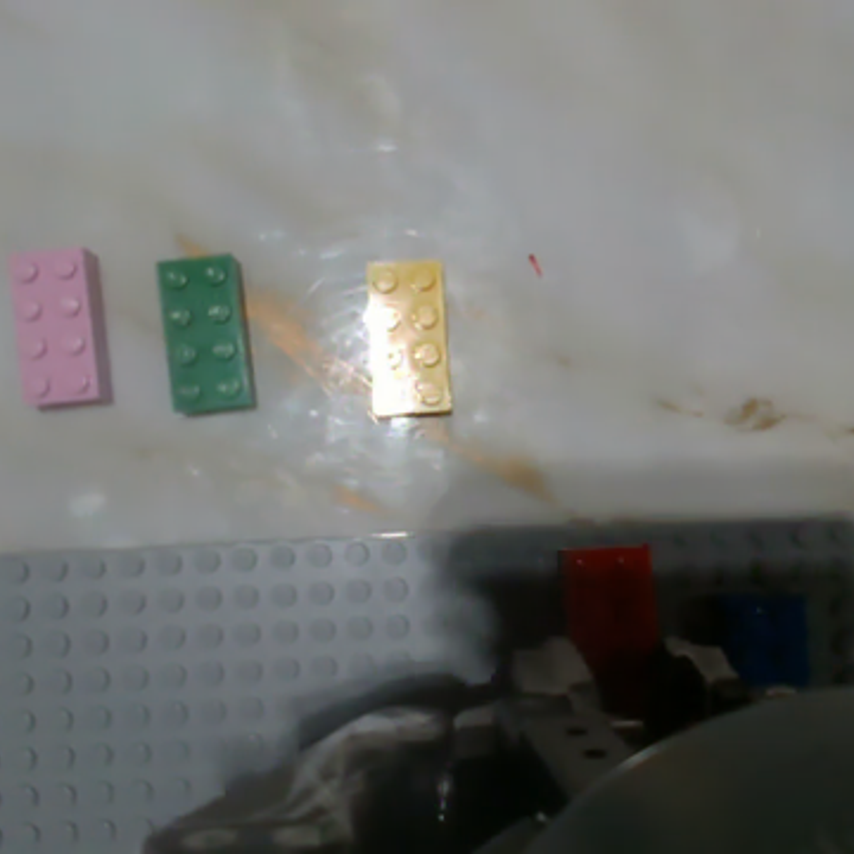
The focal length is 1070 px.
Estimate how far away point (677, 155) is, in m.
0.237
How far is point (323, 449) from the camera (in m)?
0.233
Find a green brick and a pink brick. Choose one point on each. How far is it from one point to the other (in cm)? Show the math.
Green brick: pixel (195, 281), depth ≈ 22.5 cm
Pink brick: pixel (53, 276), depth ≈ 22.5 cm
Offset in the image plane ≈ 2.9 cm
Depth offset = 22.5 - 22.5 = 0.0 cm
Distance = √(offset in the image plane² + depth offset²) = √(2.9² + 0.0²) = 2.9 cm
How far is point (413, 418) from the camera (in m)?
0.234
